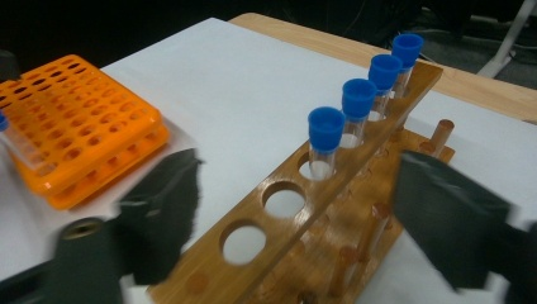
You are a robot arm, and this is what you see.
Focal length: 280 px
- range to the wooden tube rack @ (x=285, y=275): 0.185 m
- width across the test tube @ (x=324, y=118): 0.013 m
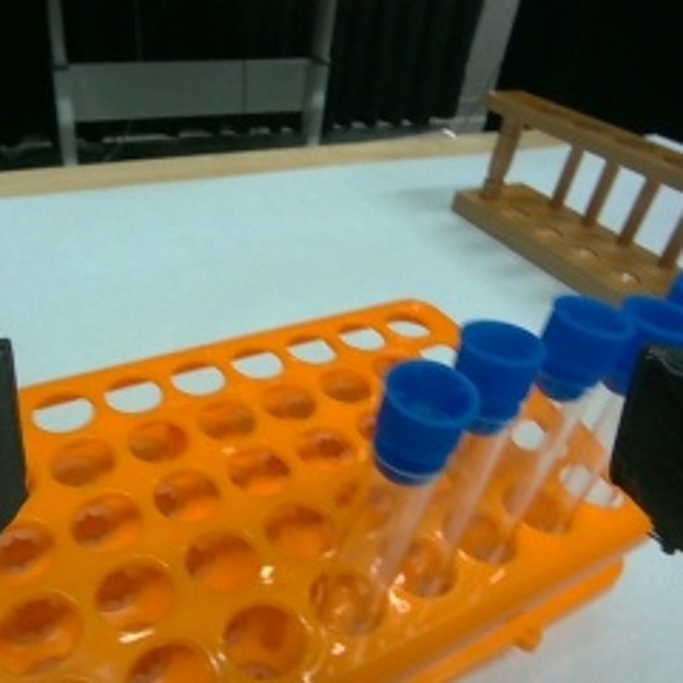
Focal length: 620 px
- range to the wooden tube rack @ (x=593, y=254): 0.392 m
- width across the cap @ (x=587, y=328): 0.014 m
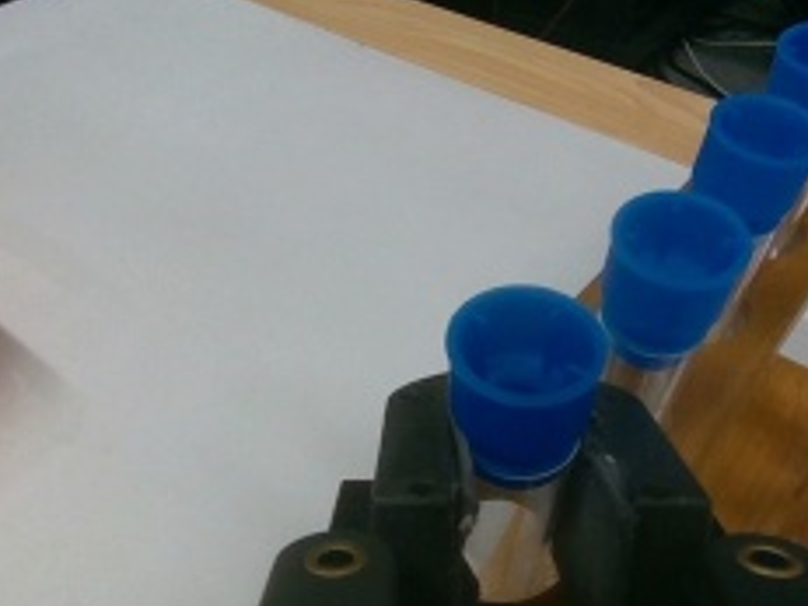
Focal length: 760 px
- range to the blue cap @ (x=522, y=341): 0.082 m
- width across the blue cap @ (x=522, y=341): 0.014 m
